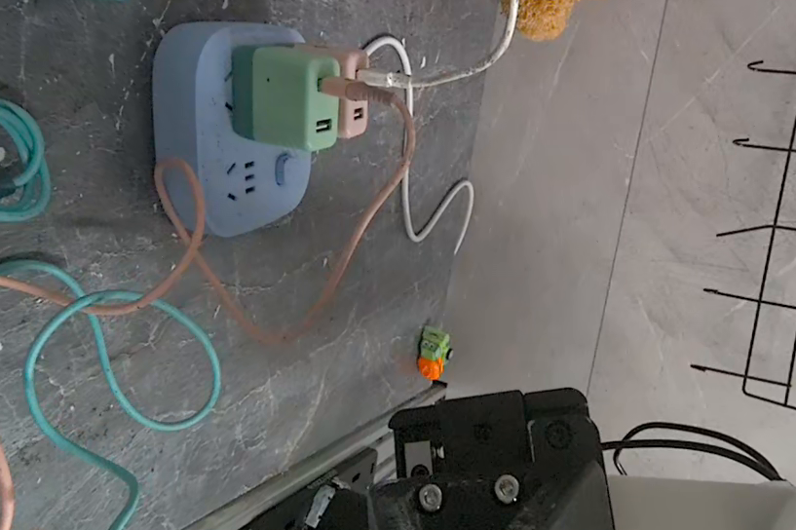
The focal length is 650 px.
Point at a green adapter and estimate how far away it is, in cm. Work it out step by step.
Location: (283, 110)
Edges: (232, 98), (338, 98)
Apparent size = 338 - 232 = 106 px
Real size ≈ 5.1 cm
Distance from the camera = focal length · real size / apparent size = 650 · 5.1 / 106 = 31.3 cm
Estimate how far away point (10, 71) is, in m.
0.243
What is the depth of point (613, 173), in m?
0.763
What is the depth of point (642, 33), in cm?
74.7
